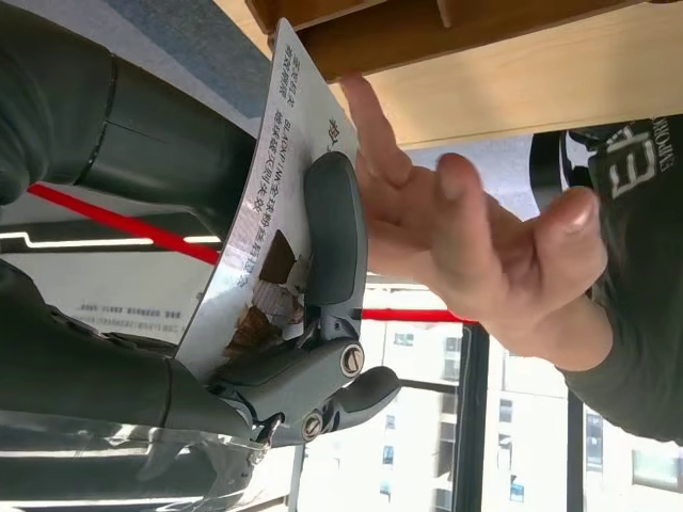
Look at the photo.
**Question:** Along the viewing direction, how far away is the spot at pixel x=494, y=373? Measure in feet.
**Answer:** 10.8 feet.

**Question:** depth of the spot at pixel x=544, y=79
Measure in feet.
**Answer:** 1.5 feet.

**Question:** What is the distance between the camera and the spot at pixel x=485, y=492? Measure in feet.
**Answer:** 10.2 feet.

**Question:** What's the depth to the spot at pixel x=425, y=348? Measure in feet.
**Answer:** 11.5 feet.

